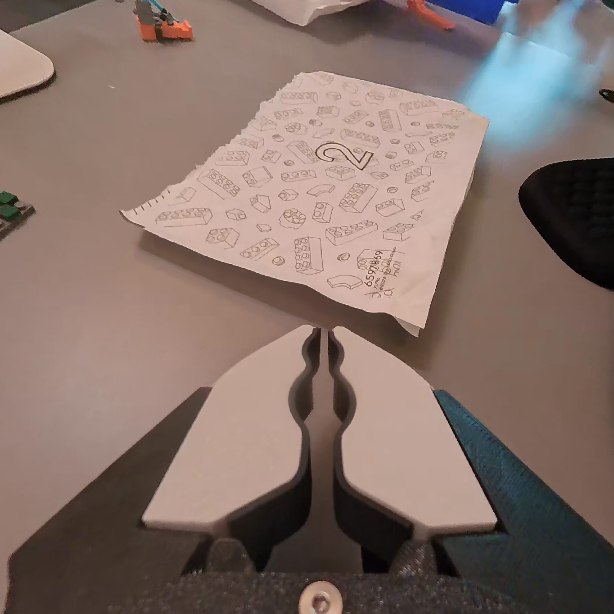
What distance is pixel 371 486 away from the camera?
0.213ft

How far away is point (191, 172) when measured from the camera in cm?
26.2

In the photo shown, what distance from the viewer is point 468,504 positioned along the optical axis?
0.199 ft

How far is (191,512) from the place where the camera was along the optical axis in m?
0.061

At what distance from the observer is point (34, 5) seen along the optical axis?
0.377 m

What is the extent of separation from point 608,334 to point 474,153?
152 millimetres

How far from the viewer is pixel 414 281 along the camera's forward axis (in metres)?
0.189

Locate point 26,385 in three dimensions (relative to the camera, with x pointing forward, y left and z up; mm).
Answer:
(165, 123, -36)

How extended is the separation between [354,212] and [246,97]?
0.171m

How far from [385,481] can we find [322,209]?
0.194 m

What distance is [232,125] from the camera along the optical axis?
30.5cm

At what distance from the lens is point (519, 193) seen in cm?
29.7

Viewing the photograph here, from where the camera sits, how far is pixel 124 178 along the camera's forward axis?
25.4 cm

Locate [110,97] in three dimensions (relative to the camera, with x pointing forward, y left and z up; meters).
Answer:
(0.307, 0.145, 0.153)

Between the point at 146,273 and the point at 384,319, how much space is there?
0.444ft

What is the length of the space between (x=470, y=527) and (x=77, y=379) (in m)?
0.173

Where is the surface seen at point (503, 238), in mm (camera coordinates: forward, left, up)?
(266, -145, 48)
